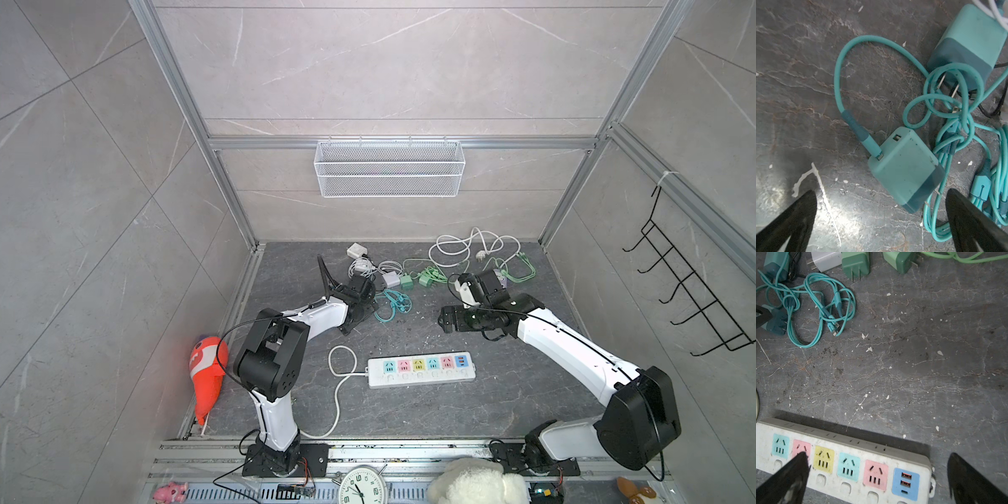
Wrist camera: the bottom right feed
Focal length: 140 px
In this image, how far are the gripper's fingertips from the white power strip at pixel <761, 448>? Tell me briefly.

I'd put it at 262 millimeters.

